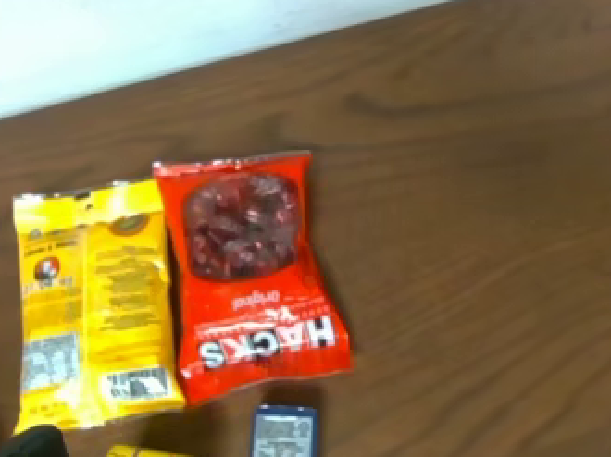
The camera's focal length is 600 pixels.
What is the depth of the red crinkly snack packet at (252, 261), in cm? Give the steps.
Actual size ≈ 15.2 cm
Edges: (239, 160), (267, 379)
Size in pixels = √((267 − 239)² + (379 − 160)²) = 221 px
Depth = focal length × actual size ÷ size in pixels = 600 × 15.2 ÷ 221 = 41.3 cm
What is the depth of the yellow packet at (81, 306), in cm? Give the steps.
Actual size ≈ 9.6 cm
Edges: (23, 313), (166, 298)
Size in pixels = √((166 − 23)² + (313 − 298)²) = 144 px
Depth = focal length × actual size ÷ size in pixels = 600 × 9.6 ÷ 144 = 40.0 cm
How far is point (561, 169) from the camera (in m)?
0.441
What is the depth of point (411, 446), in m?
0.379
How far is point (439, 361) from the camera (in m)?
0.397
